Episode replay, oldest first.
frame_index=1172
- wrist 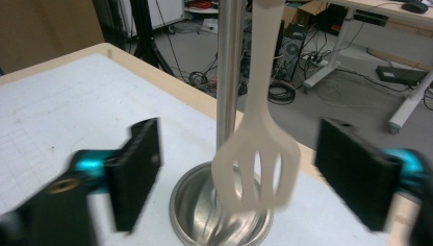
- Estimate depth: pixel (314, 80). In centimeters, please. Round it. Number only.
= 163
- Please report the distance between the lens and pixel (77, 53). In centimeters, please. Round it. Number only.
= 71
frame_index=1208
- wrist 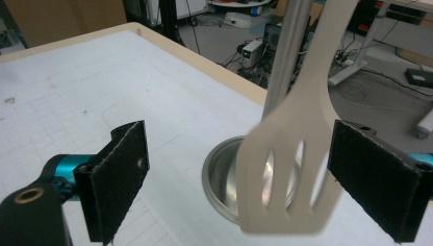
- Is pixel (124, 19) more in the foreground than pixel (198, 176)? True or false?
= false
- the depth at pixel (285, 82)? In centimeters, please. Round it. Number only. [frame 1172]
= 172
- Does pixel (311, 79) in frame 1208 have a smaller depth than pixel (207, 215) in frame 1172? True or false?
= true
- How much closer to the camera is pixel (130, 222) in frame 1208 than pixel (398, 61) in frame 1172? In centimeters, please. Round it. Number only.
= 158
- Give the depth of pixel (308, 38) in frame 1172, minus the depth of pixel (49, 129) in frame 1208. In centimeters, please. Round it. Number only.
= 198
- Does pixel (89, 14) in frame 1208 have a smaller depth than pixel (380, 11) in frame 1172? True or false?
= false
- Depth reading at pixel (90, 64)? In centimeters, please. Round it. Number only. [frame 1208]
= 53
